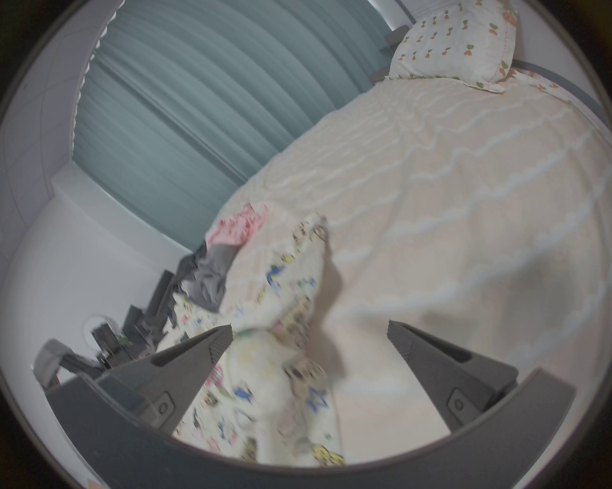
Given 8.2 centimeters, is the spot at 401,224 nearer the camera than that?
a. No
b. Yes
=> a
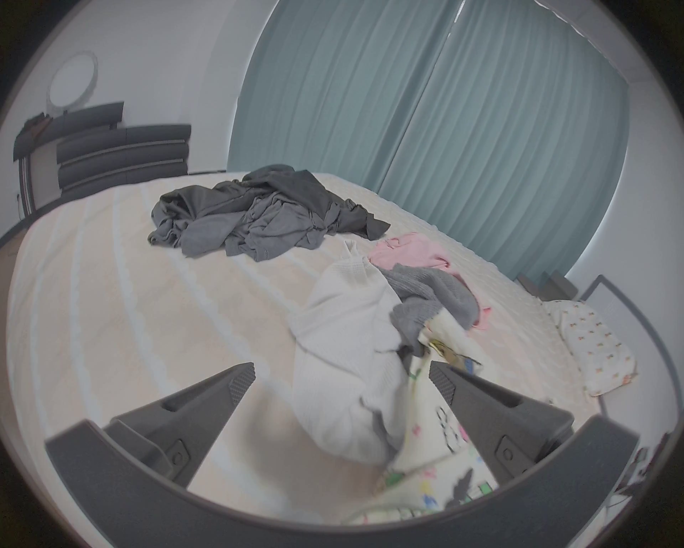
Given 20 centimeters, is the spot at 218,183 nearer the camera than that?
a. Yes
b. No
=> b
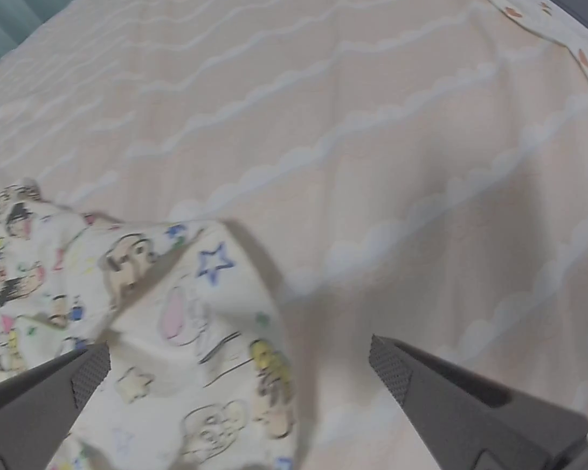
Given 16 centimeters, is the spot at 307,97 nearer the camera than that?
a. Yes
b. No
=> b
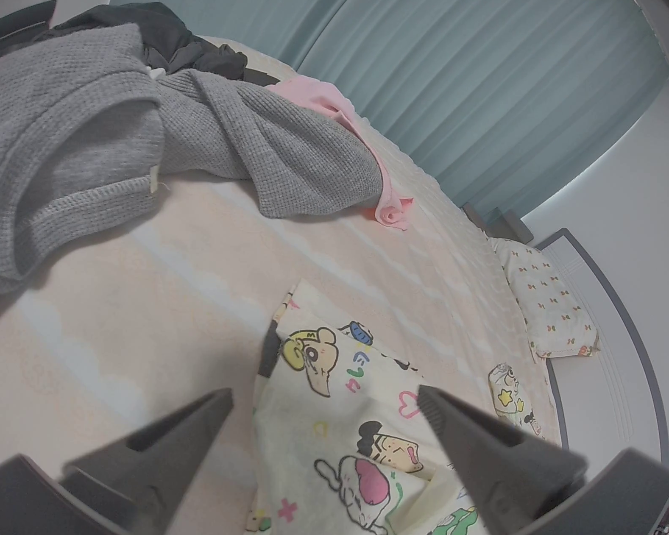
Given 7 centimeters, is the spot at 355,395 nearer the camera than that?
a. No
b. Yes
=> a
